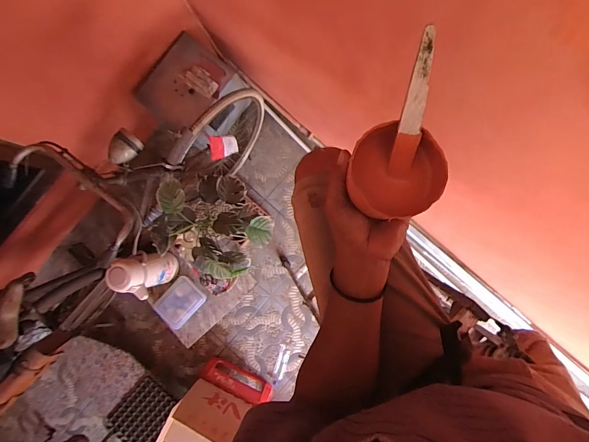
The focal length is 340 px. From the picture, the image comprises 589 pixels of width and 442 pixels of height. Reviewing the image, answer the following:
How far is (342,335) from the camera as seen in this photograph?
17.30 inches

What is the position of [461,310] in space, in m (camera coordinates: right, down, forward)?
(0.296, 0.158, 0.605)

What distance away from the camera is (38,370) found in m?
1.340

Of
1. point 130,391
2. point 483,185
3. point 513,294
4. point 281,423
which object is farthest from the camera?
point 130,391

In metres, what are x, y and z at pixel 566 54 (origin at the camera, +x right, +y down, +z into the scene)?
(0.357, -0.218, 0.448)

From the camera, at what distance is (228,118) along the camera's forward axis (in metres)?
1.794

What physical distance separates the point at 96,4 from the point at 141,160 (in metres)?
0.845

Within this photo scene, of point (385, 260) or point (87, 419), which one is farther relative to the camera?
point (87, 419)

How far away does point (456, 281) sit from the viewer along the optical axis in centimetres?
191.1

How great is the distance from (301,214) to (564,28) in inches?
15.91

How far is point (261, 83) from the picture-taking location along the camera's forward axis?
1.876 metres

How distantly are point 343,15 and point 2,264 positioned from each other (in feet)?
6.701

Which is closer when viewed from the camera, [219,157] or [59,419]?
[219,157]

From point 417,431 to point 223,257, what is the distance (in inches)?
44.08

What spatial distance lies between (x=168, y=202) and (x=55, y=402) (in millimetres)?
1733

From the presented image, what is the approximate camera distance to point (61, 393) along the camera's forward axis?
2048 mm

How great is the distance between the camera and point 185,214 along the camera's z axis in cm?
136.7

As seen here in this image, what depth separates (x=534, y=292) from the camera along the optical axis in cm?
149.5

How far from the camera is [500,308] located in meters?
1.873

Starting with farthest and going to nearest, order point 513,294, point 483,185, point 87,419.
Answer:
point 87,419 > point 513,294 > point 483,185

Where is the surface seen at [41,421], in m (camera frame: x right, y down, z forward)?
(-1.525, 1.210, 2.057)

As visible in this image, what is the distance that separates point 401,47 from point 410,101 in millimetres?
539

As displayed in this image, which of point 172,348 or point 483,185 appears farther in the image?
point 172,348
